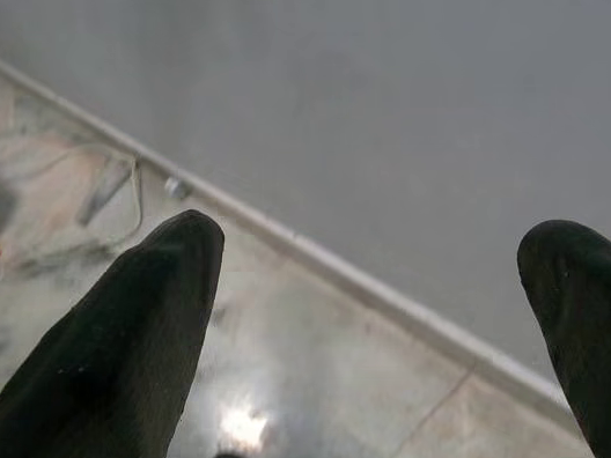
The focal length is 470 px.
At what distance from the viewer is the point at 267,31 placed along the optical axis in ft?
1.221

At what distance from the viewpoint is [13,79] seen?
49.42 inches

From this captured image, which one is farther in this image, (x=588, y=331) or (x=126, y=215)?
(x=126, y=215)

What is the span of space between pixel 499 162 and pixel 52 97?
1108 millimetres

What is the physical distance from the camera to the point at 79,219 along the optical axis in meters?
0.980

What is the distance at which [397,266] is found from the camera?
23.20 inches

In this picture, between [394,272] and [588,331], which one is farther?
[394,272]

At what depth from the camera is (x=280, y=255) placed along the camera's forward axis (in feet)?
2.738

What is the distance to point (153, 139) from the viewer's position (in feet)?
2.777

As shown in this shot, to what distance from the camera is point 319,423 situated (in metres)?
0.690

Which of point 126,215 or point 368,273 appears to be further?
point 126,215

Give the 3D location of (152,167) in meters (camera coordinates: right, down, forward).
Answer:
(-0.318, -0.128, 0.980)

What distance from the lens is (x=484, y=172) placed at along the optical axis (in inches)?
12.95

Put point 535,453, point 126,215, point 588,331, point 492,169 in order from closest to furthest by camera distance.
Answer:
1. point 588,331
2. point 492,169
3. point 535,453
4. point 126,215

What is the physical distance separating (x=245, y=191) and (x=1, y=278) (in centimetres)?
56.4

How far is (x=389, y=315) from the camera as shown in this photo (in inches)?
28.31

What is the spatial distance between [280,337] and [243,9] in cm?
52.8

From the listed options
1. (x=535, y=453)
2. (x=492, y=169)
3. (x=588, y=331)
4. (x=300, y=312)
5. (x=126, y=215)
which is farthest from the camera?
(x=126, y=215)

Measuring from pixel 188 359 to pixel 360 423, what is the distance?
652mm

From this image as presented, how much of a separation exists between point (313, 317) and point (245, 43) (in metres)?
0.478

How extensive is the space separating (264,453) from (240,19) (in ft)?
1.917

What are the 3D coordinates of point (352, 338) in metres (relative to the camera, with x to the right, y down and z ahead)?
(0.073, 0.170, 0.735)

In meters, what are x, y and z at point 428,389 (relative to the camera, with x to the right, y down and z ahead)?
(0.177, 0.230, 0.673)
